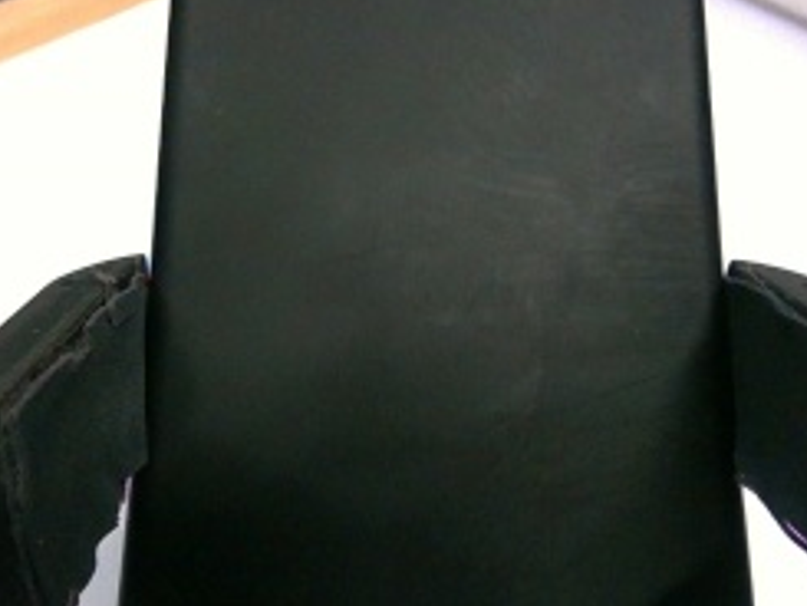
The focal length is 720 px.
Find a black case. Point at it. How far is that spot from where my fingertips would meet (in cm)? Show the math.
Where the fingertips would meet: at (429, 290), depth ≈ 11.2 cm
Black case: at (439, 492), depth ≈ 8.6 cm
Ahead = object depth − fingertip depth = 8.6 − 11.2 = -2.6 cm
Right of the fingertips ≈ -0.1 cm
Down from the fingertips ≈ 2.4 cm
Distance = √(ahead² + right² + down²) = √((-2.6)² + (-0.1)² + 2.4²) = 3.5 cm
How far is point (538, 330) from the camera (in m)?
0.087
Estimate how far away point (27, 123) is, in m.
0.317
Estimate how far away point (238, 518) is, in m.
0.088
